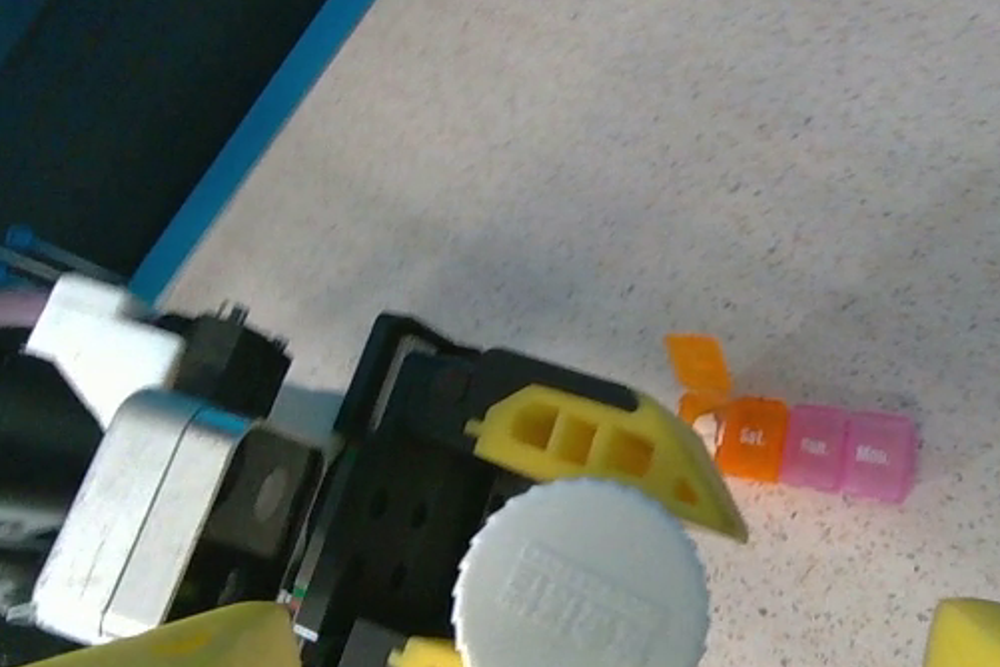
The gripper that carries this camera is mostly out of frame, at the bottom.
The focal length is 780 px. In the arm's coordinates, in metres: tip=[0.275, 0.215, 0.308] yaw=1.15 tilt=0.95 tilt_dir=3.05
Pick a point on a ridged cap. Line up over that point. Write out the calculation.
Ridged cap: at (579, 604)
Going straight down, the gripper lands at: (694, 652)
Gap right in the picture ≈ -0.015 m
Gap up in the picture ≈ 0.007 m
Picture right, in the arm's axes = (cos(yaw), sin(yaw)) = (cos(1.15), sin(1.15)) = (0.408, 0.913)
Picture up, in the arm's axes = (-sin(yaw), cos(yaw)) = (-0.913, 0.408)
Move = gap right × picture right + gap up × picture up = -0.015 × (0.408, 0.913) + 0.007 × (-0.913, 0.408) = (-0.013, -0.011) m
New position = tip + move = (0.275, 0.215) + (-0.013, -0.011) = (0.262, 0.204) m
Distance to move = √((-0.013)² + (-0.011)²) = 0.017 m
Lined up to begin with (within 0.02 m)? 0.017 < 0.02, so yes
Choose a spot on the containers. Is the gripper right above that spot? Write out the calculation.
Containers: at (815, 454)
Going straight down, the gripper lands at: (694, 652)
Gap right in the picture ≈ -0.015 m, after correcting for the viewing angle (in raw pixels, the point is right of the landing spot)
Gap up in the picture ≈ 0.097 m
Picture right, in the arm's axes = (cos(yaw), sin(yaw)) = (cos(1.15), sin(1.15)) = (0.408, 0.913)
Picture up, in the arm's axes = (-sin(yaw), cos(yaw)) = (-0.913, 0.408)
Move = gap right × picture right + gap up × picture up = -0.015 × (0.408, 0.913) + 0.097 × (-0.913, 0.408) = (-0.095, 0.026) m
New position = tip + move = (0.275, 0.215) + (-0.095, 0.026) = (0.180, 0.241) m
Distance to move = √((-0.095)² + 0.026²) = 0.098 m
Lined up (within 0.02 m)? 0.098 ≥ 0.02, so no
